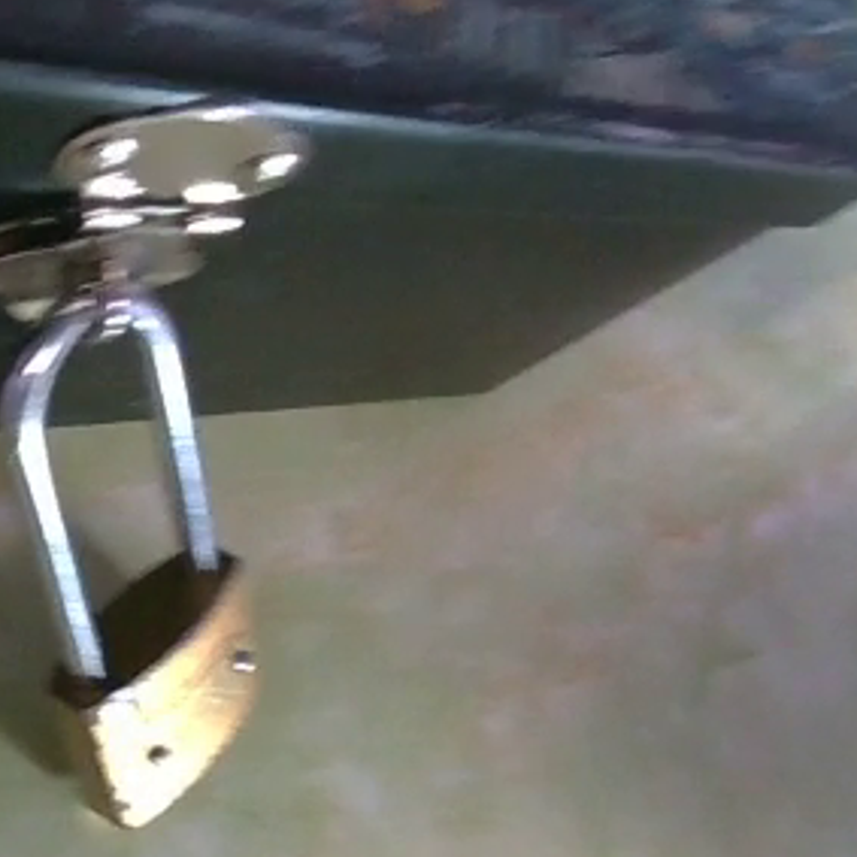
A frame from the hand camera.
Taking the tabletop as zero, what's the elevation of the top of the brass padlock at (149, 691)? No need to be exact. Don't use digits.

six centimetres

